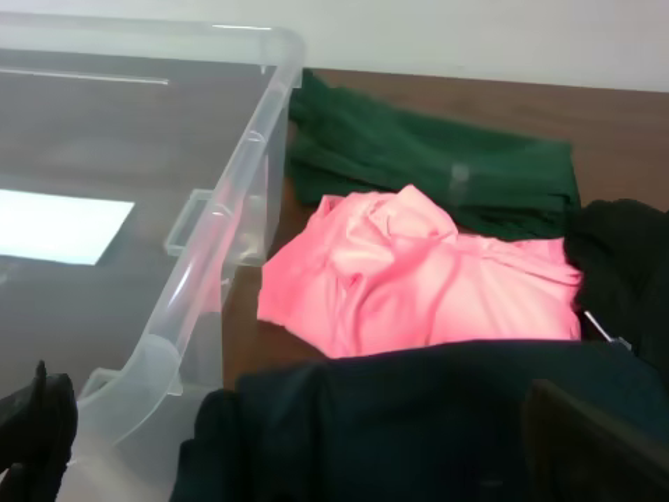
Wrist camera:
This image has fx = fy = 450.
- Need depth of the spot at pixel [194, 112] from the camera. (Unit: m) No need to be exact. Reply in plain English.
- Maybe 0.31 m.
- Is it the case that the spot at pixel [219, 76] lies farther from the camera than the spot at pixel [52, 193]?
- no
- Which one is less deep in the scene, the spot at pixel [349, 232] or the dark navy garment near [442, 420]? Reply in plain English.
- Closer: the dark navy garment near [442, 420]
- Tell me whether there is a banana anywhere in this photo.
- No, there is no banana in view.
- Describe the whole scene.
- A clear plastic bin with a white rectangle visible inside it sits on the left of a dark brown surface. To its right are several pieces of fabric, including a bright pink one, a green one, and dark ones. A pale wall is behind them, and dark parts of what is likely the gripper show at the lower edges.
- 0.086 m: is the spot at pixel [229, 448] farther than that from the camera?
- yes
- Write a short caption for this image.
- Crumpled fabrics beside a clear plastic bin
